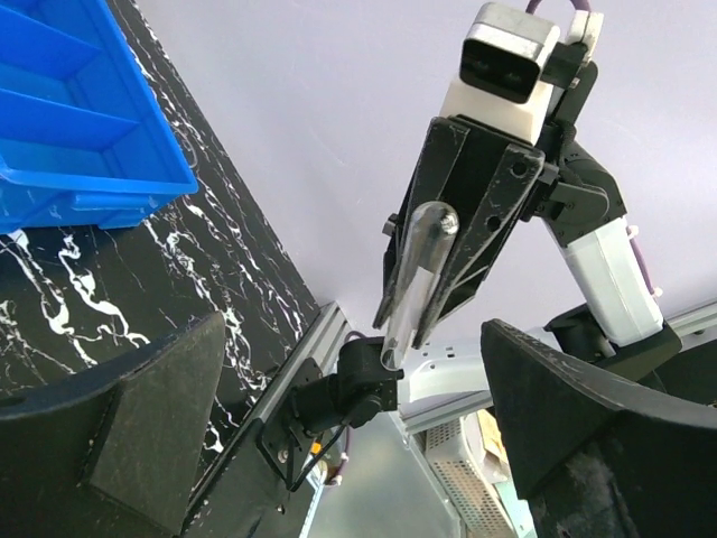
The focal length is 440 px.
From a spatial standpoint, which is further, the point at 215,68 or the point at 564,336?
the point at 215,68

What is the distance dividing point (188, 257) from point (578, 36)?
1.453 feet

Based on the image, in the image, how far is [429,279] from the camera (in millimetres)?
200

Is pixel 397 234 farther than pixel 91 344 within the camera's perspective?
No

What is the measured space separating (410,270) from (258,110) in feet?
2.18

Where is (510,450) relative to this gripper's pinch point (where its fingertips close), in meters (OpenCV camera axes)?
(0.043, 0.029, -0.030)

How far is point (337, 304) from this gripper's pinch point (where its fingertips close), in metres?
0.71

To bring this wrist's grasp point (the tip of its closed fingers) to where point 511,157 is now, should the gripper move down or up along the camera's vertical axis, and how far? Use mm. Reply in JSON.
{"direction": "up", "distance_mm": 82}

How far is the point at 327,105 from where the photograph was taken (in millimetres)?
746

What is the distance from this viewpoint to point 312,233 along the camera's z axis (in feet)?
2.68

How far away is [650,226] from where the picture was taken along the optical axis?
71.0 centimetres

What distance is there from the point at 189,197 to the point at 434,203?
0.47 m

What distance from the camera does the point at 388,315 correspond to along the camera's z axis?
0.24 metres

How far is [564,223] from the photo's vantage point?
0.34m

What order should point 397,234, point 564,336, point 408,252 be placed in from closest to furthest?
point 408,252
point 397,234
point 564,336

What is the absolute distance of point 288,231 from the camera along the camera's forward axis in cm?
81.9

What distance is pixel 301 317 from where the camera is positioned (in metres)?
0.70

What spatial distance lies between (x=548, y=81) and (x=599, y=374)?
0.620 feet

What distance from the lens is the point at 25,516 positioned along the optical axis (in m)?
0.06

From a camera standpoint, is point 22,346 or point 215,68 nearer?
point 22,346

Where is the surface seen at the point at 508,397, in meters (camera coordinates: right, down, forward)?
(0.041, 0.035, 0.121)

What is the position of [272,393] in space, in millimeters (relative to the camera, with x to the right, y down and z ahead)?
(-107, 149, 537)

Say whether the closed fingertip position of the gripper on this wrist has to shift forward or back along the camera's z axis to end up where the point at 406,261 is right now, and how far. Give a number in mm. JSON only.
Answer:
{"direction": "forward", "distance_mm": 49}

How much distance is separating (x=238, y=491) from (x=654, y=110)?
0.77 meters

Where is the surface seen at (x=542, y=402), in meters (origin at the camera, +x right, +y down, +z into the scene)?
(0.042, 0.030, 0.100)

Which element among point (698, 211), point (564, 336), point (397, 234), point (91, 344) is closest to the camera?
point (397, 234)

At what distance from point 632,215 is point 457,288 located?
1.919ft
